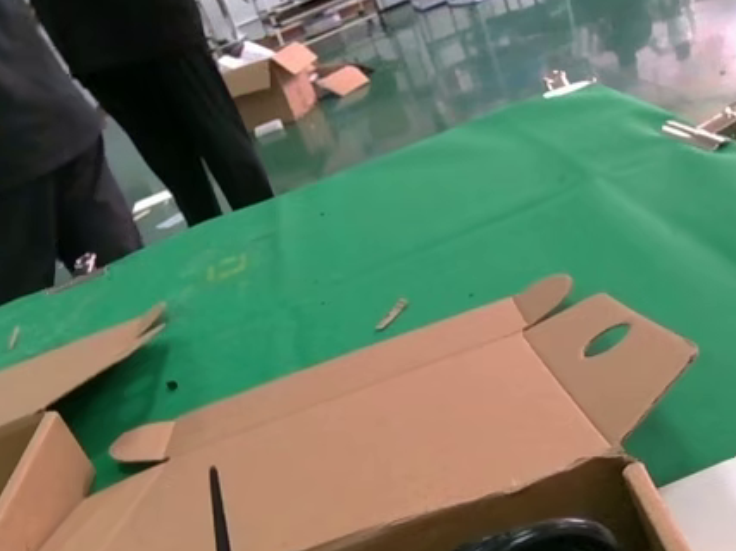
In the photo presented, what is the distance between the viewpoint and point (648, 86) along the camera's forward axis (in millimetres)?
2904

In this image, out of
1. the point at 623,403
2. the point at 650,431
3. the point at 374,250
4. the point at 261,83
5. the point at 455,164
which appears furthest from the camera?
the point at 261,83

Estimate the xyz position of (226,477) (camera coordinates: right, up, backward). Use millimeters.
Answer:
(-73, -106, -349)

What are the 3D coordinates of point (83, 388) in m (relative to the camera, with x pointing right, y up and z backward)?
(-0.229, -0.092, -0.550)

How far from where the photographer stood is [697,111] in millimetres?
2537

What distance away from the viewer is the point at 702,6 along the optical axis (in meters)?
3.63

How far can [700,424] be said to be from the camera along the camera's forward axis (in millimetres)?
292

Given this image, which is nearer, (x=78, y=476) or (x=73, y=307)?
(x=78, y=476)

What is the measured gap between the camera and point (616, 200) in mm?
503

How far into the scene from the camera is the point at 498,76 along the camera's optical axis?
3770 mm

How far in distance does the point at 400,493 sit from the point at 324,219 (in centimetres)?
45.9

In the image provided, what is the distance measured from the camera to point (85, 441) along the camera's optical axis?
0.48 meters

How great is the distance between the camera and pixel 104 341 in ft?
2.00

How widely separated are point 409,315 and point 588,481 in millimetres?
253

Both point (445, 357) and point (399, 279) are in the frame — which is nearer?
point (445, 357)

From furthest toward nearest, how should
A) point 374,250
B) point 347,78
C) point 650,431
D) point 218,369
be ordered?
point 347,78, point 374,250, point 218,369, point 650,431

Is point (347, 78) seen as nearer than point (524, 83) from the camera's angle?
No

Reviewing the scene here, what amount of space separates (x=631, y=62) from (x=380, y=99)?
1488 mm

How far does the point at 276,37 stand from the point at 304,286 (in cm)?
585.1

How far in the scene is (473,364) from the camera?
36.6 cm

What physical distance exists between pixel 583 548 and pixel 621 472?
57mm

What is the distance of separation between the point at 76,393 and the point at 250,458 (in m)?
0.25

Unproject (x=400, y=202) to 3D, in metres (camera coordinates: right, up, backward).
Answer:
(0.032, 0.069, -0.654)
